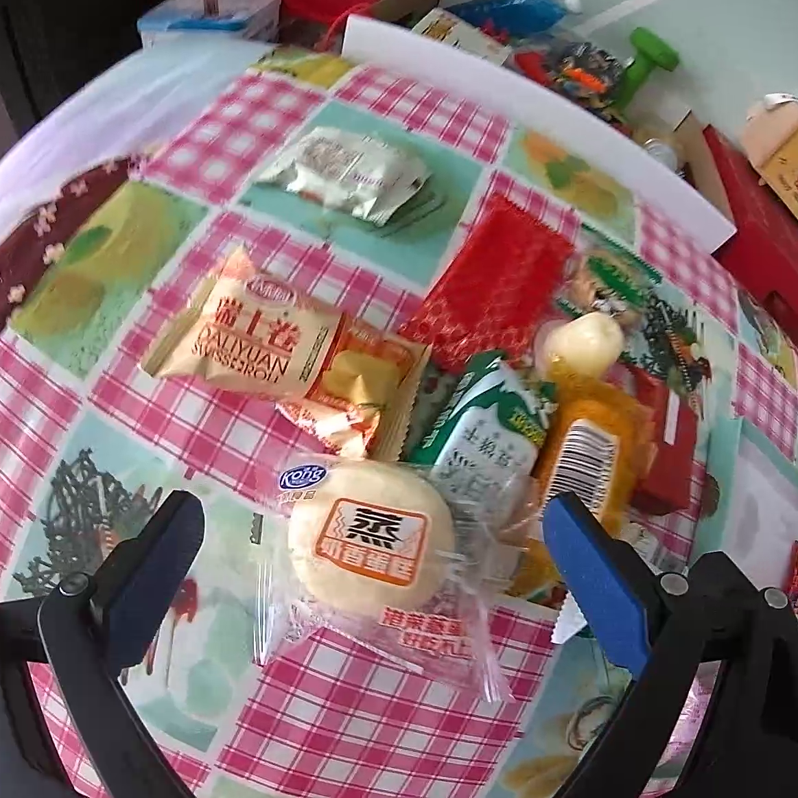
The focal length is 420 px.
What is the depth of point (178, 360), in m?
0.139
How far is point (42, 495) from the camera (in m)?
0.141
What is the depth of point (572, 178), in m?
0.266
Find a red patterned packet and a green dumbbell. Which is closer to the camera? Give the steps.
Red patterned packet: pixel (493, 298), depth ≈ 20.7 cm
Green dumbbell: pixel (641, 65), depth ≈ 35.3 cm
Depths: 20.7 < 35.3
Closer: red patterned packet
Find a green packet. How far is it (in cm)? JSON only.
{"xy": [482, 446], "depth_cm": 15.7}
